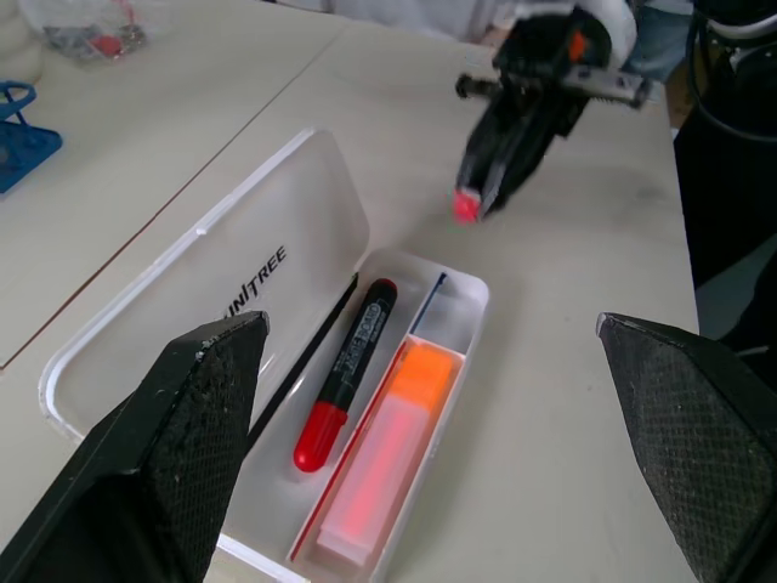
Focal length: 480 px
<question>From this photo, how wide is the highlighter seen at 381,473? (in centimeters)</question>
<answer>2.7</answer>
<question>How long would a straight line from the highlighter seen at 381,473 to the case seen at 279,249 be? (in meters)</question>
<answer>0.124</answer>
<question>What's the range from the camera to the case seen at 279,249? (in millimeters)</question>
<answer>252</answer>
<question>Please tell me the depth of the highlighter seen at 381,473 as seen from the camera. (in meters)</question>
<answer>0.228</answer>
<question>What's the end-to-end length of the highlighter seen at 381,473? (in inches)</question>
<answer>4.5</answer>
